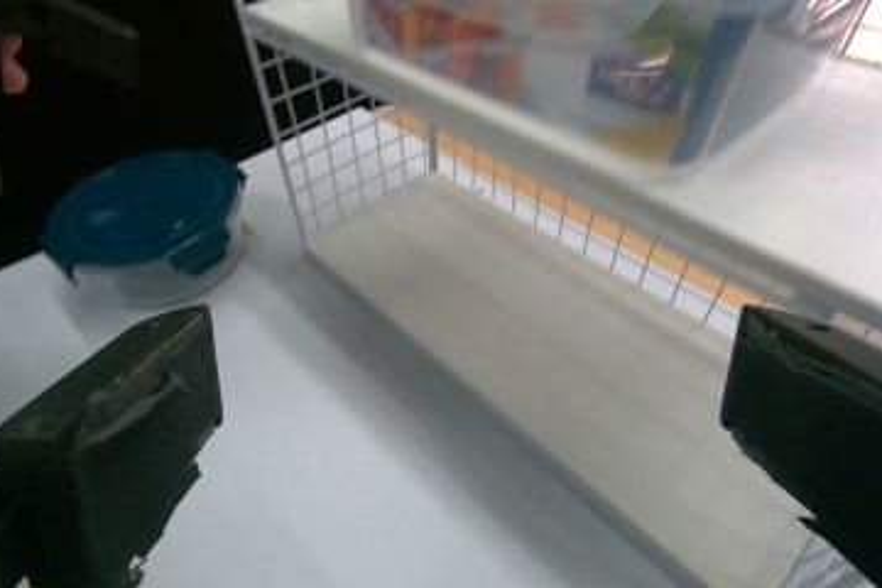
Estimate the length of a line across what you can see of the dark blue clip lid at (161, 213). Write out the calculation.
Real size ≈ 14.2 cm
Endpoints: (51, 217), (227, 211)
Size in pixels = √((227 - 51)² + (217 - 211)²) = 176 px
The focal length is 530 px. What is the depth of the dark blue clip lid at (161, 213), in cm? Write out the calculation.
Depth = focal length · real size / size in pixels = 530 · 14.2 / 176 = 42.8 cm
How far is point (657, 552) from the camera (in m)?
0.28
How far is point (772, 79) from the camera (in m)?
0.18
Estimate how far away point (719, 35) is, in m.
0.14
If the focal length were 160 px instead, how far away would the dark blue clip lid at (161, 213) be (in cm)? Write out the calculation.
Depth = focal length · real size / size in pixels = 160 · 14.2 / 176 = 12.9 cm
